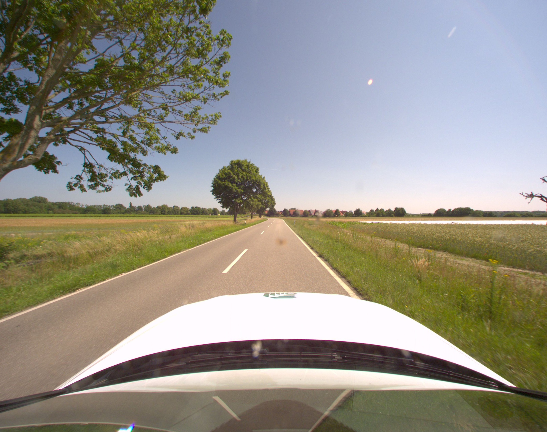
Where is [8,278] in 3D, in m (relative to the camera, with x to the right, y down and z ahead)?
(-6.61, 1.54, 5.03)

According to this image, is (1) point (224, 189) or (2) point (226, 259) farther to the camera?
(1) point (224, 189)

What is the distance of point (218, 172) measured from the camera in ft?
121

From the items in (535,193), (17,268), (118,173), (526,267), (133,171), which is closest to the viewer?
(17,268)

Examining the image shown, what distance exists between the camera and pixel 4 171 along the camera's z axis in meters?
5.57

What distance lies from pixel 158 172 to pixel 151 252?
198 inches

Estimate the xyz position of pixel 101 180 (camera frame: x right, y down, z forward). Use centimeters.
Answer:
(-863, -165, 1003)

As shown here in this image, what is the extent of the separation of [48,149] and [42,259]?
367 centimetres

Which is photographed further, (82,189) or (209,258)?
(82,189)

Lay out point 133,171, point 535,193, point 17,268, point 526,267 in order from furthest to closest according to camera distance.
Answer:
point 535,193, point 133,171, point 526,267, point 17,268

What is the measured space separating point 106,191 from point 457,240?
17.4 meters

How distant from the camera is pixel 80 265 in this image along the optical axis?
6526 mm

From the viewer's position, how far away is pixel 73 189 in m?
10.3

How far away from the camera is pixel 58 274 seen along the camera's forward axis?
565 cm

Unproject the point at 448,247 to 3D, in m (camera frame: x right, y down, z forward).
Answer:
(8.40, 1.60, 10.03)

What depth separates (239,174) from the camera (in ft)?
109

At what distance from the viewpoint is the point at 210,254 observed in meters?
8.36

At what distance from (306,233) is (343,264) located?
9842 mm

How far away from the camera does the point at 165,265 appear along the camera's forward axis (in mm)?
6706

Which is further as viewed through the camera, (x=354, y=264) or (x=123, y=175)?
(x=123, y=175)

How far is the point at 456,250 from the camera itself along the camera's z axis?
9.55 m

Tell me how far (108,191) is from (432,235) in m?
17.3

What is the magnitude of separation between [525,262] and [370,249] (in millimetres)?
4946
